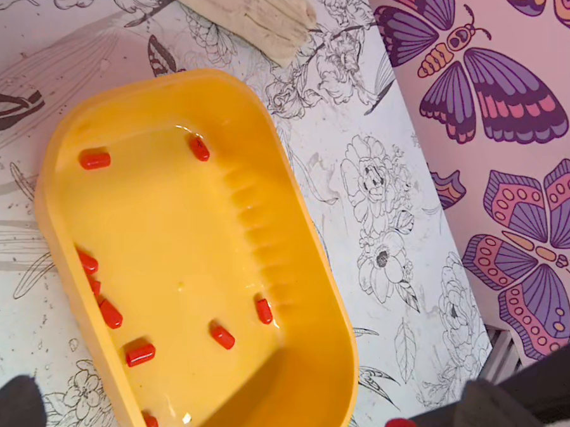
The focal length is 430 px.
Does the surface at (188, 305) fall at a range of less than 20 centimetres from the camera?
no
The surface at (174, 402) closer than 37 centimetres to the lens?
yes
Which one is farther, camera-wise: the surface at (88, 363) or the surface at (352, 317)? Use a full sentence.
Looking at the surface at (88, 363) and the surface at (352, 317), the one further back is the surface at (352, 317).
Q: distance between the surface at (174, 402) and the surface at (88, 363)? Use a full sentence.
The direct distance between the surface at (174, 402) and the surface at (88, 363) works out to 6.3 centimetres.
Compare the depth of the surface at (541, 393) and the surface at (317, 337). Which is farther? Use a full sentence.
Measured from the camera, the farther of the surface at (541, 393) and the surface at (317, 337) is the surface at (317, 337).
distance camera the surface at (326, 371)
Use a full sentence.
Looking through the camera, the surface at (326, 371) is about 34.0 centimetres away.
